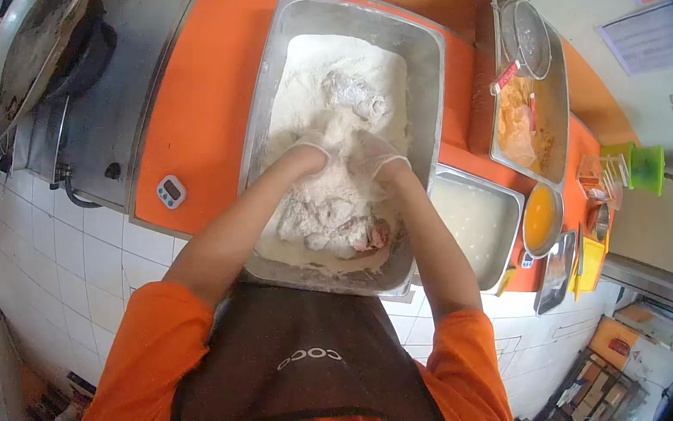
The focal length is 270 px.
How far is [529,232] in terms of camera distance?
0.688m

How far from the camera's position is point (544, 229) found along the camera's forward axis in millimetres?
702

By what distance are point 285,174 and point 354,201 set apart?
0.486ft

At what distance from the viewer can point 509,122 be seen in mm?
582

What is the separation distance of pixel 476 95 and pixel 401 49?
25.6cm

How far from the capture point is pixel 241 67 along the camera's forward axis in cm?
54.7

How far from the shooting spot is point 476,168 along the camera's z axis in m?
0.618

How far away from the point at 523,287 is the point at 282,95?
0.938 m

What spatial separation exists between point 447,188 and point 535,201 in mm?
403

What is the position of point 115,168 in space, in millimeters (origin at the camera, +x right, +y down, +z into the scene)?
(-523, -94, 461)

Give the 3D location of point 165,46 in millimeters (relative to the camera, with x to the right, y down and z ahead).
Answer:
(-405, -391, 447)

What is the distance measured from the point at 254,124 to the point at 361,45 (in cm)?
33.3

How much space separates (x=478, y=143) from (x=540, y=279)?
59.0 cm

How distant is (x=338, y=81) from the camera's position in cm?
48.5

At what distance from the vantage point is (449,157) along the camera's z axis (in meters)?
0.620

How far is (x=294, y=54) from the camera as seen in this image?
493 mm

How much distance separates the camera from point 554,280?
29.19 inches

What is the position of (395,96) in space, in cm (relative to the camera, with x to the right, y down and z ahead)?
(14.0, -25.8, 55.8)
